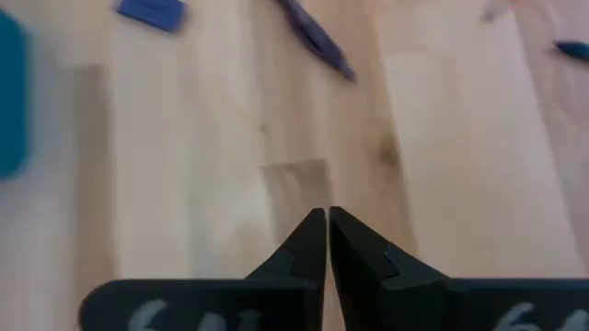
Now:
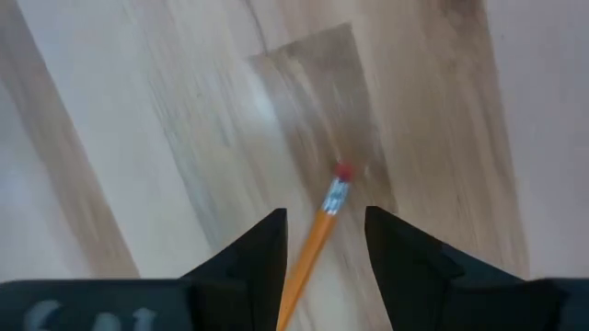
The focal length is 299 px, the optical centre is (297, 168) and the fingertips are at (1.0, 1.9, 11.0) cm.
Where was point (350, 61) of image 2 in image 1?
[323, 180]
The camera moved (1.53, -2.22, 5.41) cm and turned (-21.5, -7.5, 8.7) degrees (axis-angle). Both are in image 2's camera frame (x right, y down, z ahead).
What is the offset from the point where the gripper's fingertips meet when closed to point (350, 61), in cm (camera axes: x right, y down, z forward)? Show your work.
In image 1: (323, 180)
Lens distortion: small
Without the rotation = (323, 180) rotated by (21.5, 7.5, -8.7) degrees = (359, 55)
Disparity in x = 359 - 350 = 9 px, too small to triangulate
Estimated depth ≈ 11.1 cm
Right of the camera = (x - centre x) · depth / focal length = (350 - 297) · 11.1 / 299 = 2.0 cm
Down from the camera = (y - centre y) · depth / focal length = (61 - 168) · 11.1 / 299 = -4.0 cm
From the fingertips = (right, down, depth) - fingertips = (2.0, -4.0, 11.1) - (1.0, 1.9, 11.0) = (1.0, -5.9, 0.1) cm
Between the fingers? no
